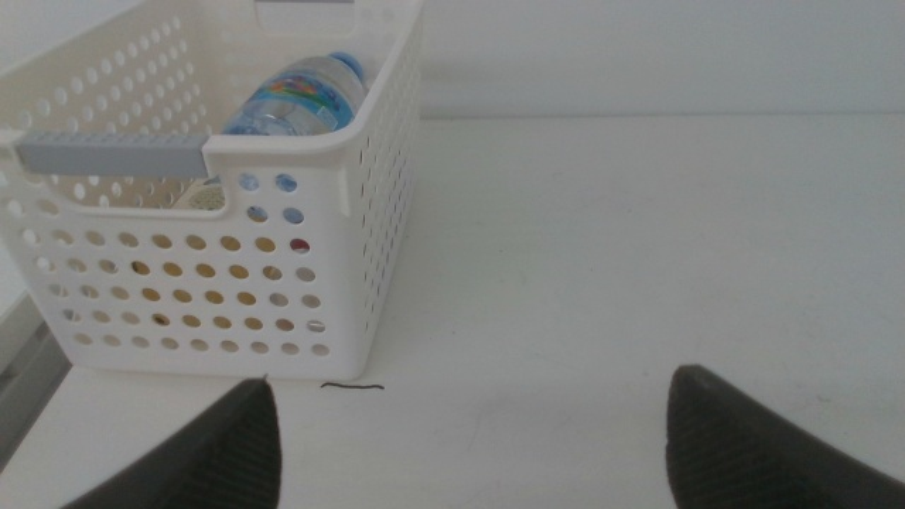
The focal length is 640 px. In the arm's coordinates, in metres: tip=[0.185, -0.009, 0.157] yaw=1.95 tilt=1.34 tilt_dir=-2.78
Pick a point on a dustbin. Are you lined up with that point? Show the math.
Dustbin: at (341, 228)
Spot straight below the gripper: below the picture
Offset right in the picture: about -0.048 m
Offset up in the picture: about 0.143 m
Picture right, in the arm's axes = (cos(yaw), sin(yaw)) = (cos(1.95), sin(1.95)) = (-0.370, 0.929)
Picture up, in the arm's axes = (-sin(yaw), cos(yaw)) = (-0.929, -0.370)
Move = offset right * picture right + offset up * picture up = -0.048 * (-0.370, 0.929) + 0.143 * (-0.929, -0.370) = (-0.115, -0.098) m
Target = tip + move = (0.185, -0.009) + (-0.115, -0.098) = (0.070, -0.107) m
Length of the move = sqrt((-0.115)^2 + (-0.098)^2) = 0.151 m
Lined up (within 0.02 m)? 0.151 >= 0.02, so no
